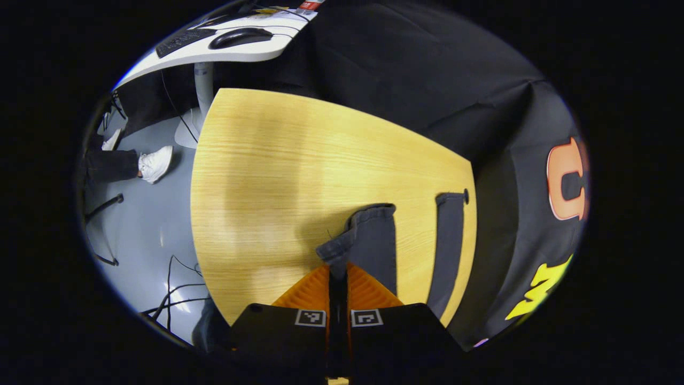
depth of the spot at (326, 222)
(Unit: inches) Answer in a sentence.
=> From the lens, the spot at (326, 222) is about 7.2 inches away.
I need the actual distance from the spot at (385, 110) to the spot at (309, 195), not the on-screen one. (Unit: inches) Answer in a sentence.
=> Measured point to point, the spot at (385, 110) and the spot at (309, 195) are 26.5 inches apart.
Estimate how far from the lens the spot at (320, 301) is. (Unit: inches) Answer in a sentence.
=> The estimated depth of the spot at (320, 301) from the camera is 3.3 inches.
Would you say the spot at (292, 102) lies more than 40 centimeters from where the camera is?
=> No.
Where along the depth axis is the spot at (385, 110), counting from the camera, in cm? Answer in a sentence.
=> The range from the camera to the spot at (385, 110) is 64.8 centimeters.
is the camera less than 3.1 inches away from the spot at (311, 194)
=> No.
